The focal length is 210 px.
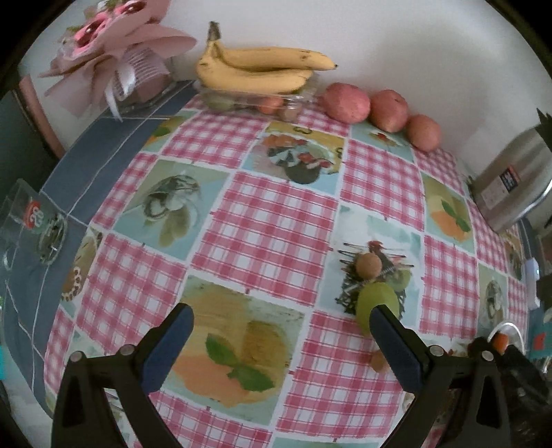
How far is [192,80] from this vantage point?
1.135 ft

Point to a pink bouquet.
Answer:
(114, 52)

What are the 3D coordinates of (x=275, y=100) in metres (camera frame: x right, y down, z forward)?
(-0.007, -0.207, 0.259)

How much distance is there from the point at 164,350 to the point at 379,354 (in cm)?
16.9

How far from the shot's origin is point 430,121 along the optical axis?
254 mm

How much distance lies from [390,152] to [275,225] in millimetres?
226

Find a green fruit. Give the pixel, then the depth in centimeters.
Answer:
[376, 293], 15.9 centimeters

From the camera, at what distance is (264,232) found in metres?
0.209

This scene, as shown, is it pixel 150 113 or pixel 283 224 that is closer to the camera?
pixel 283 224

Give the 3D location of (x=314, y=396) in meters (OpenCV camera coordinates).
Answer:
(0.031, 0.137, 0.151)

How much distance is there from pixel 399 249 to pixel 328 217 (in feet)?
0.299

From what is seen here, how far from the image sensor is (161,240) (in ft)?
0.648

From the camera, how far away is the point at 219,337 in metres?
0.167

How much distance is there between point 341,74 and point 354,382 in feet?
1.484

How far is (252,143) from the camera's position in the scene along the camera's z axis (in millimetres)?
256

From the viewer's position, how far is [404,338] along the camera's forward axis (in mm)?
72

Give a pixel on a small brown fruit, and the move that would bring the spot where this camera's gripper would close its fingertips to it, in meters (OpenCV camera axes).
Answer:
[368, 264], offset (0.083, -0.014, 0.053)

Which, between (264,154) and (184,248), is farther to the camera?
(264,154)

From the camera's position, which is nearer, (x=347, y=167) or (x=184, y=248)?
(x=184, y=248)

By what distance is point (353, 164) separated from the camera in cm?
25.5
